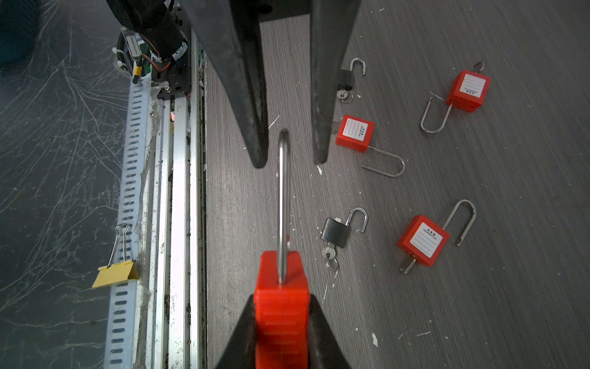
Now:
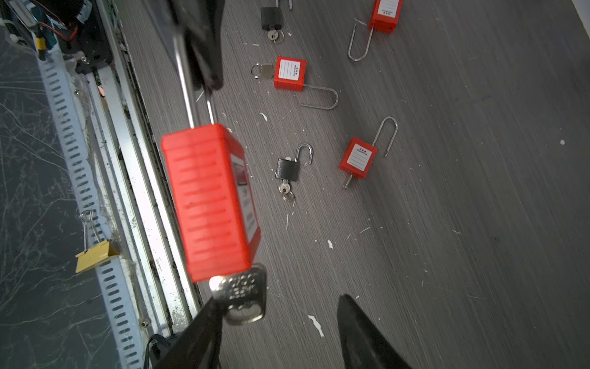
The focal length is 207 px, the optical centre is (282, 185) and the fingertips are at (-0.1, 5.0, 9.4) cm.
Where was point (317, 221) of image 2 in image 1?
[362, 304]
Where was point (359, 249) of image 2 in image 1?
[414, 359]
